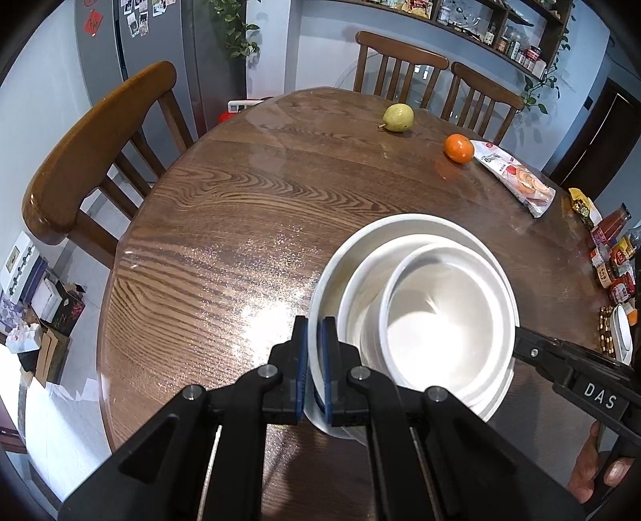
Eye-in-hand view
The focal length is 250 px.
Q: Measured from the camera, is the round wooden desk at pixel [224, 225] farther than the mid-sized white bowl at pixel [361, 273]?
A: yes
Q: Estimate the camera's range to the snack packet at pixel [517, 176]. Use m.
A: Estimated at 0.343 meters.
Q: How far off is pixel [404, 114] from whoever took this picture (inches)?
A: Looks like 14.5 inches.
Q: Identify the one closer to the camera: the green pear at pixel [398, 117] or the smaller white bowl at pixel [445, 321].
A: The smaller white bowl is nearer the lens.
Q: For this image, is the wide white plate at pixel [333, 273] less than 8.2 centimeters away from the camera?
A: no
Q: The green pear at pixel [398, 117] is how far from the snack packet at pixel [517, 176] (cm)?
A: My estimate is 26.2 centimeters.
